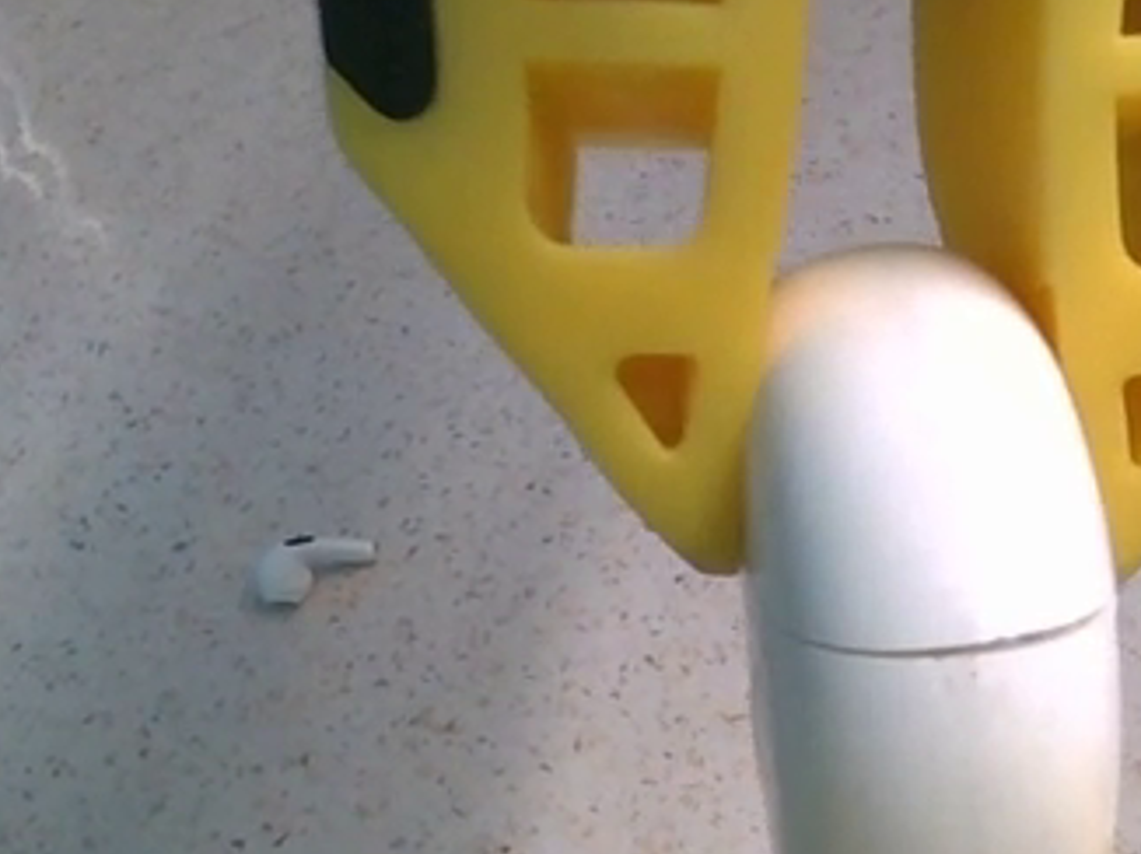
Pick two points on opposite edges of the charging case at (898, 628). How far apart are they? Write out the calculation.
True size ≈ 2.0 cm
Opposite edges: (751, 638), (1114, 615)
Size in the image = sqrt((1114 - 751)^2 + (638 - 615)^2) = 364 px
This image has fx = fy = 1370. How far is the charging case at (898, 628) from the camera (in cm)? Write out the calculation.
Depth = focal length * true size / size in the image = 1370 * 2.0 / 364 = 7.5 cm
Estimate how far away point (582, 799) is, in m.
0.32
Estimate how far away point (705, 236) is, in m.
0.08
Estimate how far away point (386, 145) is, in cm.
7.2
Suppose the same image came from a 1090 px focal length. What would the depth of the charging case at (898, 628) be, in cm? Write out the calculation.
Depth = focal length * true size / size in the image = 1090 * 2.0 / 364 = 6.0 cm
